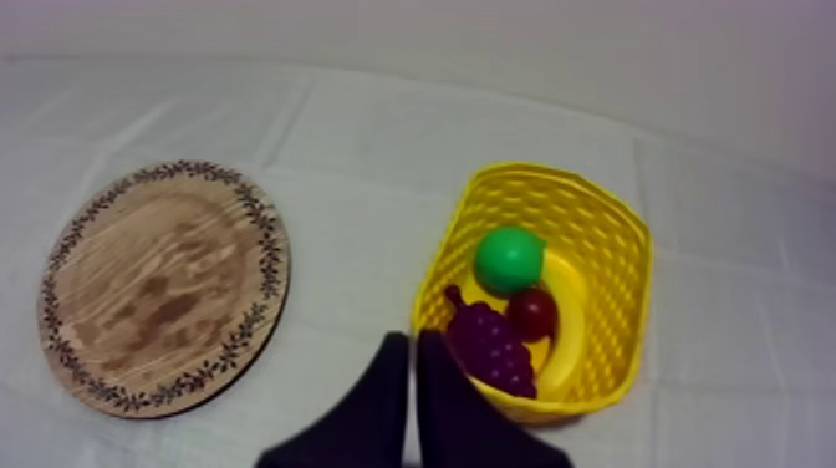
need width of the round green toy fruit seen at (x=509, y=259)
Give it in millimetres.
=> 62 millimetres.
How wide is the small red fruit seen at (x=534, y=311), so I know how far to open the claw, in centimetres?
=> 4 centimetres.
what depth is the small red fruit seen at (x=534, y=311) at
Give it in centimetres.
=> 42 centimetres.
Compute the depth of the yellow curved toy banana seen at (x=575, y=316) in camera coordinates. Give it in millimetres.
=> 450 millimetres.
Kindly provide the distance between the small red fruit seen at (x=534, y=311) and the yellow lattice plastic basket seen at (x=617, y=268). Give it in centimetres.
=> 10 centimetres.
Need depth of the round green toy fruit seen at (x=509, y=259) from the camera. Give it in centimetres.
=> 42 centimetres.
